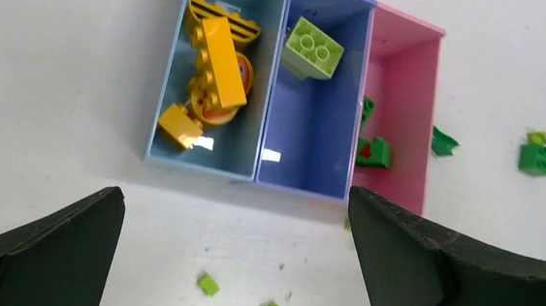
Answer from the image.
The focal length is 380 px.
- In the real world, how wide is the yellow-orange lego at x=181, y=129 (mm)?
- Probably around 22mm.
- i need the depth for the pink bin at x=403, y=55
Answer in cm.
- Maybe 36.8cm.
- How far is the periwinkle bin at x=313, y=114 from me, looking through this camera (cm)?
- Depth: 35.6cm.
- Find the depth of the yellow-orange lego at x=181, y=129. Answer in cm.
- The depth is 28.5cm.
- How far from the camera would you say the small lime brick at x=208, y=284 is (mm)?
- I'd say 311mm.
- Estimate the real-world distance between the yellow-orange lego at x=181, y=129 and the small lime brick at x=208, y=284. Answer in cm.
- ~12.9cm
